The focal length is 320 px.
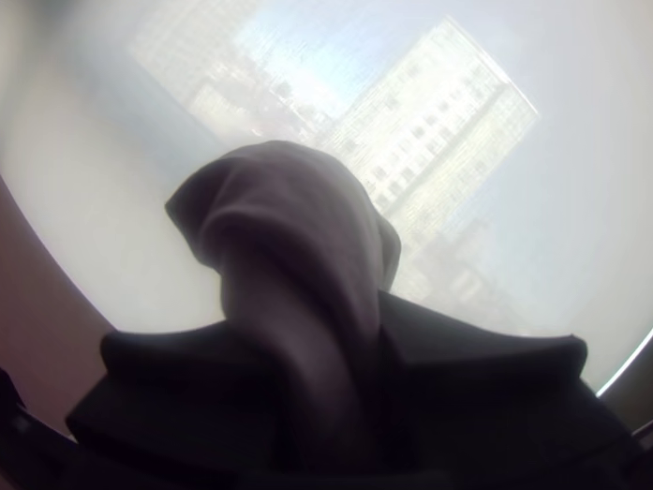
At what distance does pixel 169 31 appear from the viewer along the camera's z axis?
0.367 metres

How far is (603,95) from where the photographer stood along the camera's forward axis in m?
0.341

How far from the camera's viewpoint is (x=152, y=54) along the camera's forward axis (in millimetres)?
377

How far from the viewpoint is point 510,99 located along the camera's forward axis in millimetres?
382

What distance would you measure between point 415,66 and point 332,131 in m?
0.153

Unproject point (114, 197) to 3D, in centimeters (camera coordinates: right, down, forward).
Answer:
(-34.3, -6.6, 43.4)

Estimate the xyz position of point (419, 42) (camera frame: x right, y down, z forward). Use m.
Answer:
(0.129, -0.284, 0.376)

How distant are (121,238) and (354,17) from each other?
486mm

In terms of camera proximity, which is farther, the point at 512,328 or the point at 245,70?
the point at 512,328

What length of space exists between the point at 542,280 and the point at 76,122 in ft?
2.768

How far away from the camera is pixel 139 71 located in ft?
1.258

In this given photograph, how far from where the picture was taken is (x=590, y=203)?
402 millimetres

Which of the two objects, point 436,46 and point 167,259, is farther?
point 167,259

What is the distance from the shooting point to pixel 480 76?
0.379 meters

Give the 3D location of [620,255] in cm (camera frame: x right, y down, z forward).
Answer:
(54.9, 4.0, 41.6)

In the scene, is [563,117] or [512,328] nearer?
[563,117]

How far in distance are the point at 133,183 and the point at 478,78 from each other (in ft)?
1.784

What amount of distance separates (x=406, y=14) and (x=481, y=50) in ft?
0.403

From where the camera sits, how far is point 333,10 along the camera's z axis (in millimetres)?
367

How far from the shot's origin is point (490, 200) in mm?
432

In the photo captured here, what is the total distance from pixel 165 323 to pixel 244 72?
14.27 inches
